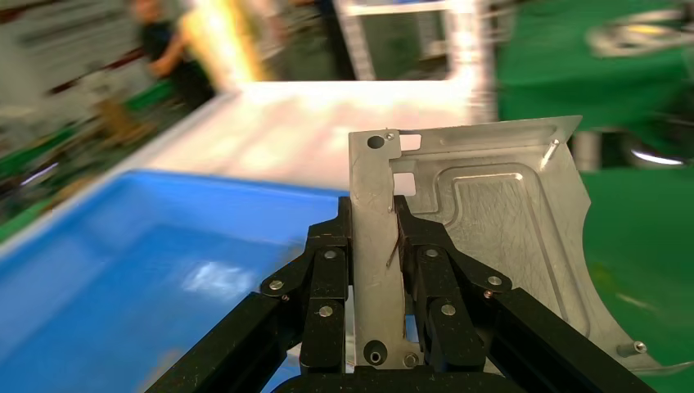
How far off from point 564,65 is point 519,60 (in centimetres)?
15.1

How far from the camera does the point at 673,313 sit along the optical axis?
464 mm

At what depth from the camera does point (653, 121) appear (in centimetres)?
117.6

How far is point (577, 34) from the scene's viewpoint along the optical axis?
1.264 m

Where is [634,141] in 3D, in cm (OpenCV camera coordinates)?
(105.3, -21.9, 129.5)

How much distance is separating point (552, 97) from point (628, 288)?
0.879 m

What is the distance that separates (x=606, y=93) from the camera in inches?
45.11

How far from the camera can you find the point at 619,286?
1.689ft

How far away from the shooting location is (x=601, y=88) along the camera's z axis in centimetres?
113.5

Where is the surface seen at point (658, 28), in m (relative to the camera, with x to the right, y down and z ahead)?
(1.001, -0.557, 1.140)

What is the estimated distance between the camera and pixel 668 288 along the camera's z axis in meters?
0.492

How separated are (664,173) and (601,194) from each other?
0.121 meters

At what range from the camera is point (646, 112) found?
1.159m

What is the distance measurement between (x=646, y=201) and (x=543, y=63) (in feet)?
2.521

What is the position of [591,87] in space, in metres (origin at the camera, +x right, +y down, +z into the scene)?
(0.788, -0.368, 1.142)

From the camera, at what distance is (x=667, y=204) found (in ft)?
1.985
